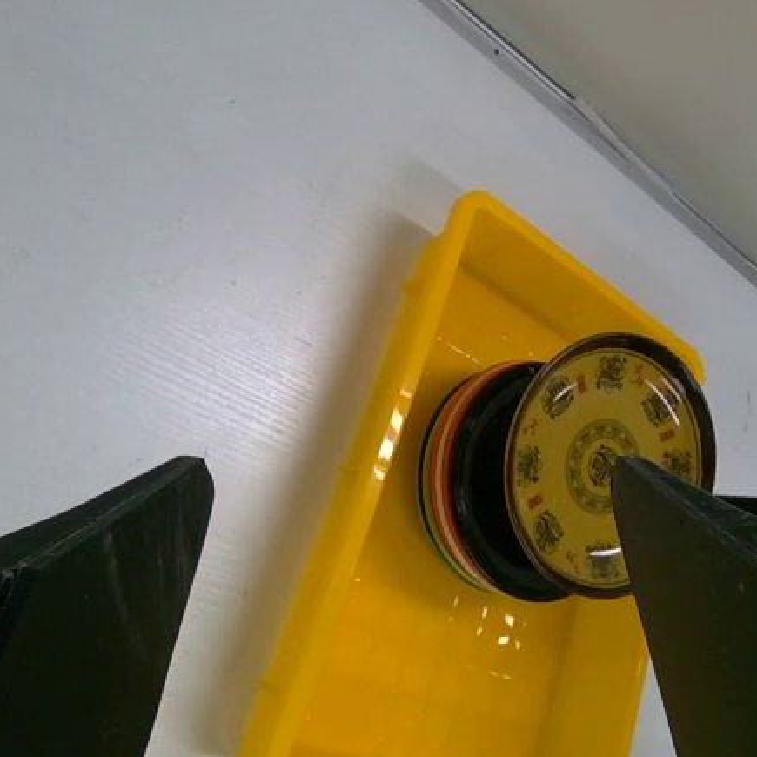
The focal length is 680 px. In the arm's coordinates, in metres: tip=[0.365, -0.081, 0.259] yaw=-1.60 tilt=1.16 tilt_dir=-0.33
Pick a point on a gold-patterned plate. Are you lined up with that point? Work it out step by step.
Gold-patterned plate: pixel (616, 395)
Going straight down, the gripper lands at: (160, 497)
Offset right in the image ≈ 0.229 m
Offset up in the image ≈ 0.059 m
Image right, in the arm's axes = (cos(yaw), sin(yaw)) = (cos(-1.60), sin(-1.60)) = (-0.029, -1.000)
Image up, in the arm's axes = (-sin(yaw), cos(yaw)) = (1.000, -0.029)
Move = offset right * image right + offset up * image up = 0.229 * (-0.029, -1.000) + 0.059 * (1.000, -0.029) = (0.052, -0.231) m
New position = tip + move = (0.365, -0.081) + (0.052, -0.231) = (0.417, -0.312) m
Distance to move = sqrt(0.052^2 + (-0.231)^2) = 0.237 m
Lined up (within 0.02 m)? 0.237 >= 0.02, so no
